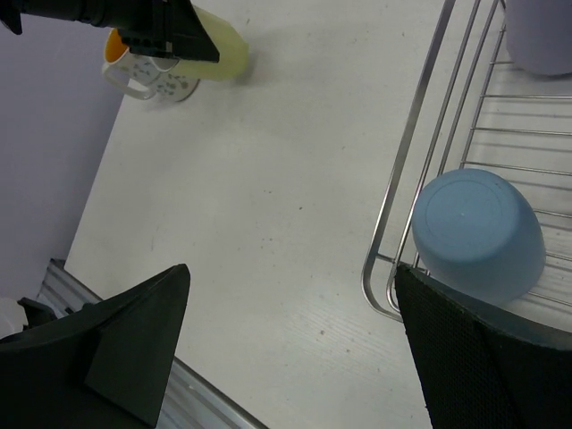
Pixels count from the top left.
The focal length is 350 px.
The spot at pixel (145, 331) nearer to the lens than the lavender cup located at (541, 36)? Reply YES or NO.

YES

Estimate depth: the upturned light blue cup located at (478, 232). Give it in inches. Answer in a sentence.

The range from the camera to the upturned light blue cup located at (478, 232) is 6.9 in.

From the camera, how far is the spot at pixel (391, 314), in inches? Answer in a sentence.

Measured from the camera, the spot at pixel (391, 314) is 12.5 in away.

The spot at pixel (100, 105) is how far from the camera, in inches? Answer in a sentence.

Looking through the camera, the spot at pixel (100, 105) is about 28.4 in away.

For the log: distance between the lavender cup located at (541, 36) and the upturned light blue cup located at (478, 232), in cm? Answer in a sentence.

The straight-line distance between the lavender cup located at (541, 36) and the upturned light blue cup located at (478, 232) is 16.2 cm.

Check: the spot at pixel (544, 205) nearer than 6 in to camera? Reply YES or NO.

NO

